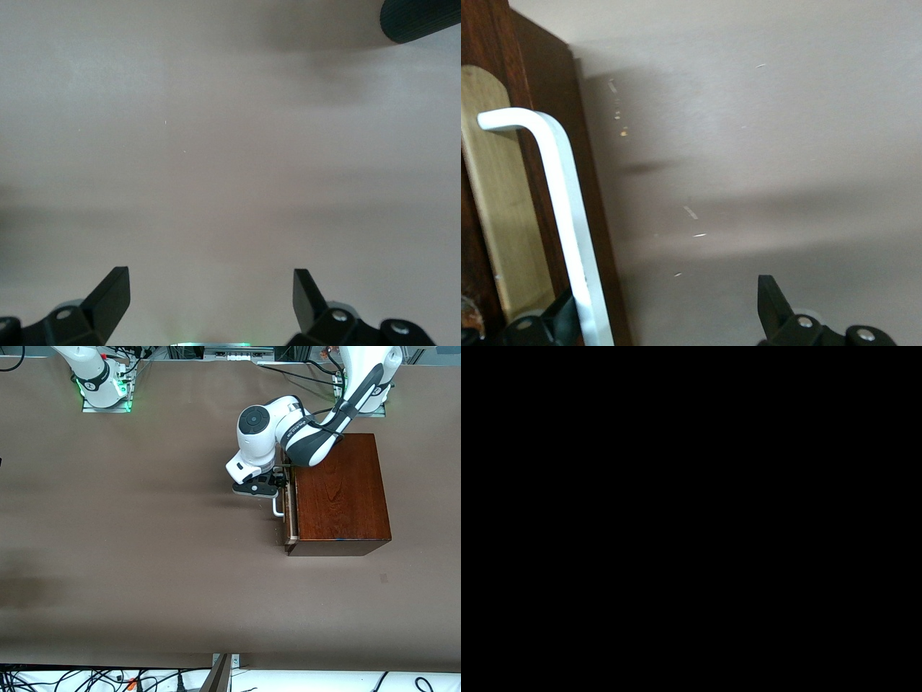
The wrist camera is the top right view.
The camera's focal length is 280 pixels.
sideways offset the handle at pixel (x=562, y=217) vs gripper Left 48 mm.
